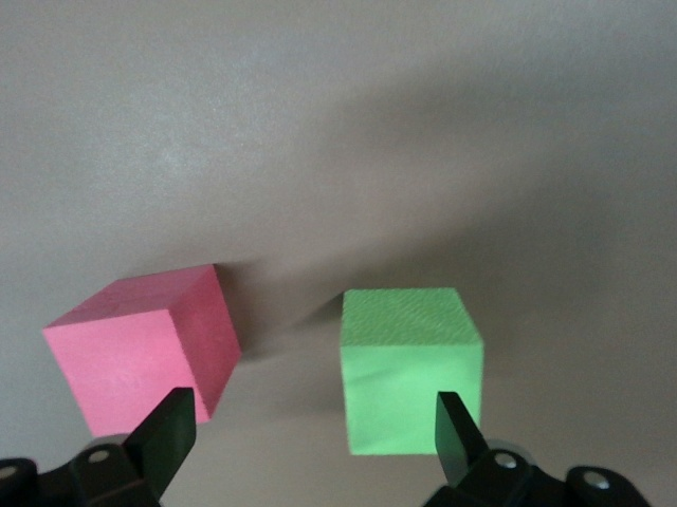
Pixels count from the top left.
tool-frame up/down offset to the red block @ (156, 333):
up by 2.9 cm
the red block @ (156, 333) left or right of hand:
left
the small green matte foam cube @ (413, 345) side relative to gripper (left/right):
right
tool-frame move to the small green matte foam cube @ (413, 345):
right by 4.0 cm, then up by 2.4 cm, then forward by 1.2 cm
